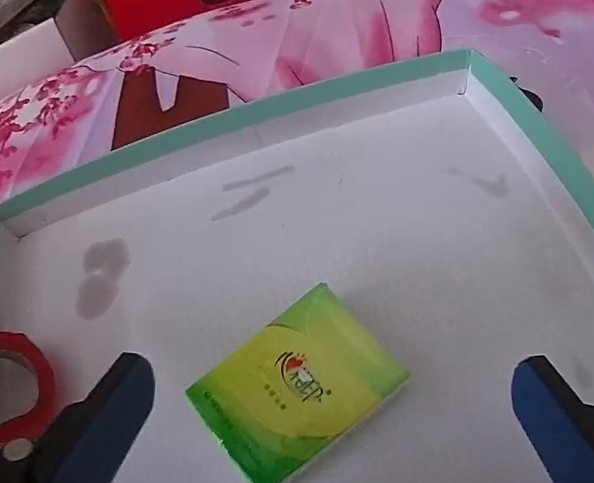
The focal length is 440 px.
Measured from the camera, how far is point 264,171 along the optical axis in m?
0.219

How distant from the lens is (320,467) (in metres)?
0.144

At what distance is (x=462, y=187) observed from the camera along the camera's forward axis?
7.69 inches

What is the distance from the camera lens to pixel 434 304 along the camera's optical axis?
0.169 metres

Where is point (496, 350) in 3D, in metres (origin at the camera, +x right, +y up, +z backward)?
(0.077, -0.043, -0.153)

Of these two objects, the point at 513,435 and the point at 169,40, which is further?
the point at 169,40

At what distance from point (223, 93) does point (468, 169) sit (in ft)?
0.508

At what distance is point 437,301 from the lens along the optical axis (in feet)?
0.555

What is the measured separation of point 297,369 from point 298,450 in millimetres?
27

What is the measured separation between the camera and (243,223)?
0.673ft

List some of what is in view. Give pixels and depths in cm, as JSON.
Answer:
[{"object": "teal-rimmed tray", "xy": [591, 184], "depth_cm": 15.2}]

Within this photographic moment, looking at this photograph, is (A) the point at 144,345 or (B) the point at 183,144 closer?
(A) the point at 144,345

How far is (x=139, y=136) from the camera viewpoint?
0.840ft

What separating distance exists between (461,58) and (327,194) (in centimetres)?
10.7

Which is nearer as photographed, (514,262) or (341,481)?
(341,481)

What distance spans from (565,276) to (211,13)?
1.070ft

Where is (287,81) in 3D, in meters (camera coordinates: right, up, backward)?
(-0.007, 0.098, -0.255)

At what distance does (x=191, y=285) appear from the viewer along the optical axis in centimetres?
19.3
